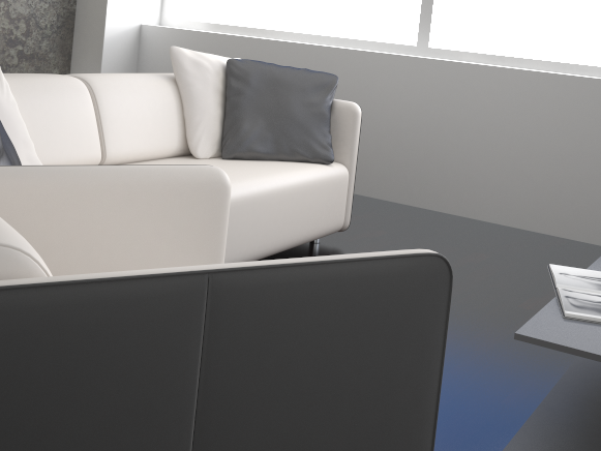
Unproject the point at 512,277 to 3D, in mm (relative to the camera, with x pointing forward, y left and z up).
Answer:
(4032, -916, -219)

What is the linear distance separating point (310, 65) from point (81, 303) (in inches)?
181

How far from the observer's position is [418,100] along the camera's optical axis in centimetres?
527

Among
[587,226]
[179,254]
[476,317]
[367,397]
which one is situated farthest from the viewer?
[587,226]

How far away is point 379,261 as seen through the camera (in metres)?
1.43

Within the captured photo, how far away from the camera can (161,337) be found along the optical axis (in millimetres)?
1233

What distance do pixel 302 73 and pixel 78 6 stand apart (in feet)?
8.37

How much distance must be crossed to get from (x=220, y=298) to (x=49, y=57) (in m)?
5.10

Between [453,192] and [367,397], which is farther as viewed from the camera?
[453,192]

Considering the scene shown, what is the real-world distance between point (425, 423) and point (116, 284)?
2.07 ft

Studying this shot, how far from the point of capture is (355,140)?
4189 mm

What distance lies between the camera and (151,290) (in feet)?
3.97

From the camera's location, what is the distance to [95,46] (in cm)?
603

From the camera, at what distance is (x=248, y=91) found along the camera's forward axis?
160 inches

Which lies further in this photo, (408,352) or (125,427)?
(408,352)

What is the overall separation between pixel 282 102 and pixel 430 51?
165 cm

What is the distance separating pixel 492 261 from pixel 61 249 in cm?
277

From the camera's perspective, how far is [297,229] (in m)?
3.83

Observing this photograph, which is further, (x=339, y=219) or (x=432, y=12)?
(x=432, y=12)

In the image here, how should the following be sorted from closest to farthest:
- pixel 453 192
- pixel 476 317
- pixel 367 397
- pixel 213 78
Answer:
pixel 367 397, pixel 476 317, pixel 213 78, pixel 453 192

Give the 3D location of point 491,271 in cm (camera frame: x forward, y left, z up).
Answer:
(410, -84, -20)

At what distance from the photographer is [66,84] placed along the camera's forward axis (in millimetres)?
3399

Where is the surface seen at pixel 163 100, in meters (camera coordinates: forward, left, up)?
(3.87, 0.59, 0.53)
